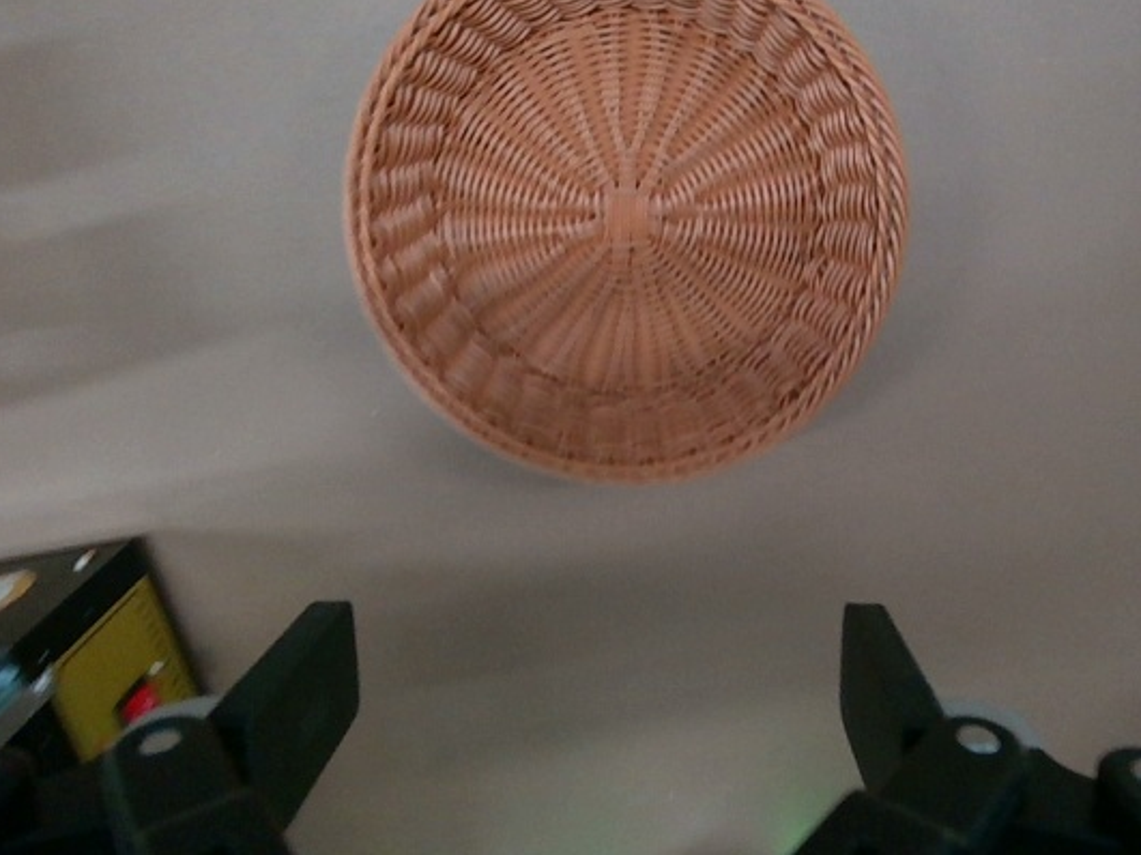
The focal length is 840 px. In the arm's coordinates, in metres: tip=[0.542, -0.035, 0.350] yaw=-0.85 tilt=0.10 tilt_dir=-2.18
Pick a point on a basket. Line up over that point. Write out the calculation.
Basket: at (626, 177)
Where the gripper would land: (629, 292)
Offset right in the picture ≈ -0.001 m
Offset up in the picture ≈ 0.066 m
Picture right, in the arm's axes = (cos(yaw), sin(yaw)) = (cos(-0.85), sin(-0.85)) = (0.660, -0.751)
Picture up, in the arm's axes = (-sin(yaw), cos(yaw)) = (0.751, 0.660)
Move = offset right × picture right + offset up × picture up = -0.001 × (0.660, -0.751) + 0.066 × (0.751, 0.660) = (0.049, 0.044) m
Target = tip + move = (0.542, -0.035) + (0.049, 0.044) = (0.591, 0.009) m
Length of the move = √(0.049² + 0.044²) = 0.066 m
Lined up to begin with (within 0.02 m)? 0.066 ≥ 0.02, so no
